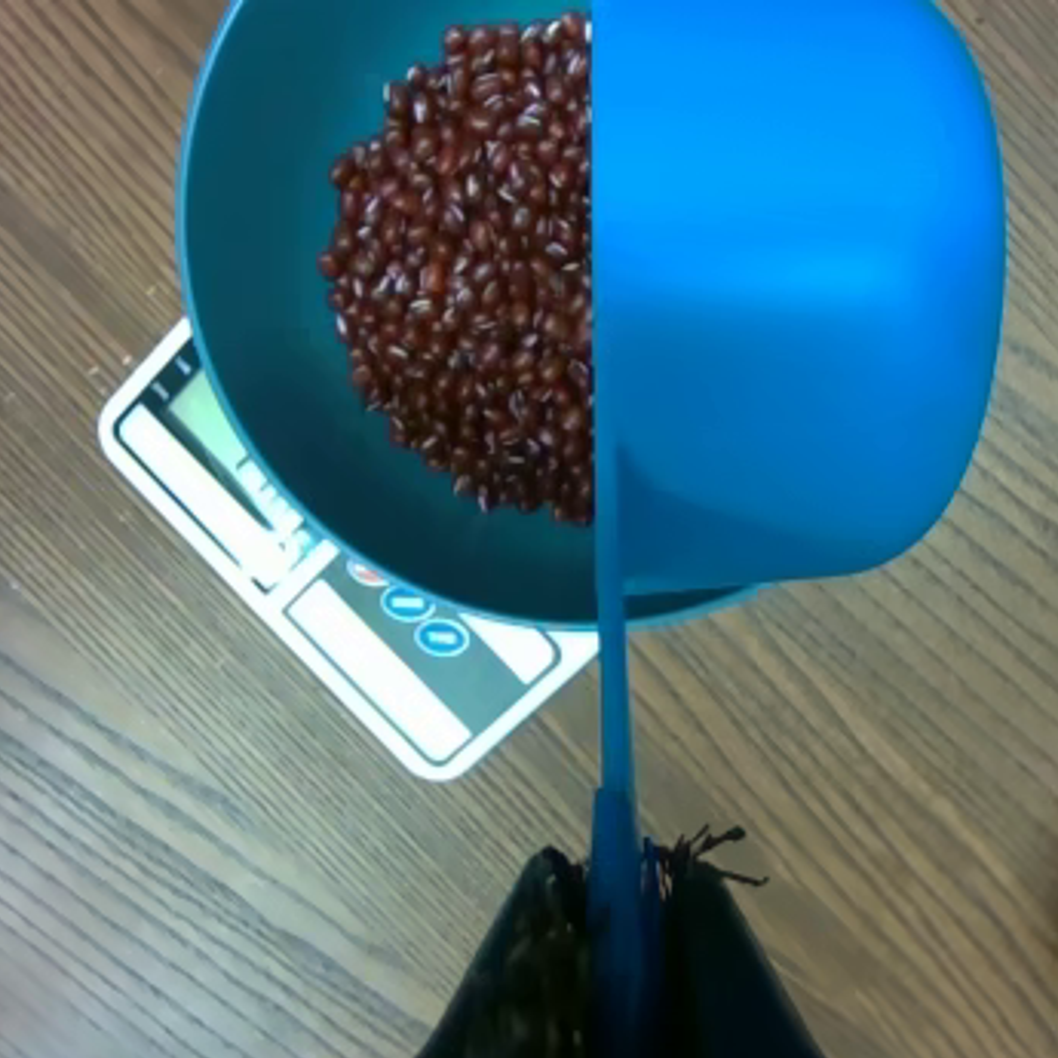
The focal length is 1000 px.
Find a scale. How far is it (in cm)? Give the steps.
Position in the image: (437, 673)
Edges: (112, 401), (524, 720)
Size in pixels = √((524 − 112)² + (720 − 401)²) = 521 px
True size ≈ 15.4 cm
Distance from the camera = focal length × true size ÷ size in pixels = 1000 × 15.4 ÷ 521 = 29.6 cm
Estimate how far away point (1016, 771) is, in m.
0.317
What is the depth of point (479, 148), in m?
0.244
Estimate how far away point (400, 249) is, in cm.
24.6
